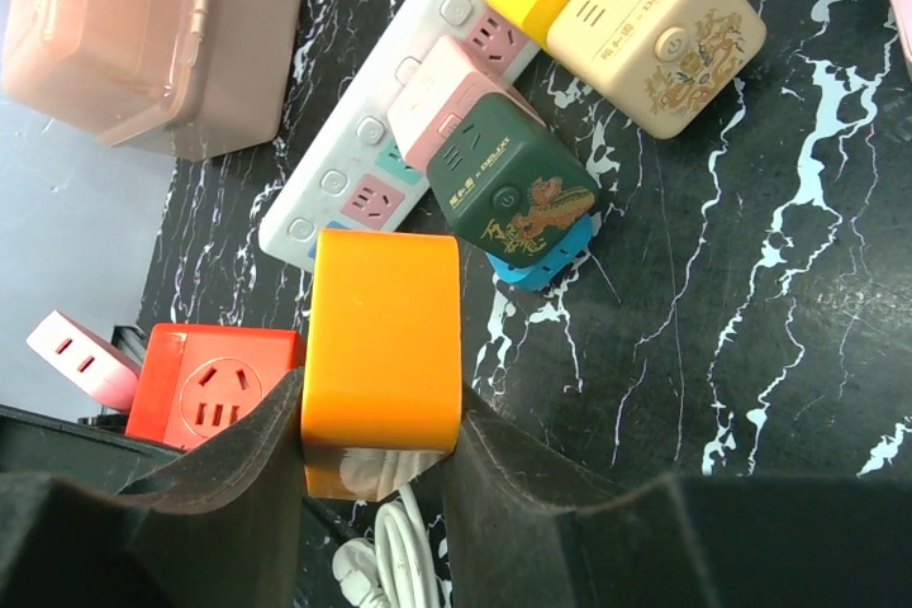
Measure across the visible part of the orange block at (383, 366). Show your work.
Real size ~ 3.1 cm
Edge pixels: (306, 362), (459, 370)
Size in the image = sqrt((459 - 306)**2 + (370 - 362)**2) = 153 px
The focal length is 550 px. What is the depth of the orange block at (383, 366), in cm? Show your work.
Depth = focal length * real size / size in the image = 550 * 3.1 / 153 = 11.1 cm
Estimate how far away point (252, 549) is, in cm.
7.3
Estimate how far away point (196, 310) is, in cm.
63.0
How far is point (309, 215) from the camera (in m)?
0.374
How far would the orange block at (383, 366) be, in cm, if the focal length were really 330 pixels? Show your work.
Depth = focal length * real size / size in the image = 330 * 3.1 / 153 = 6.7 cm
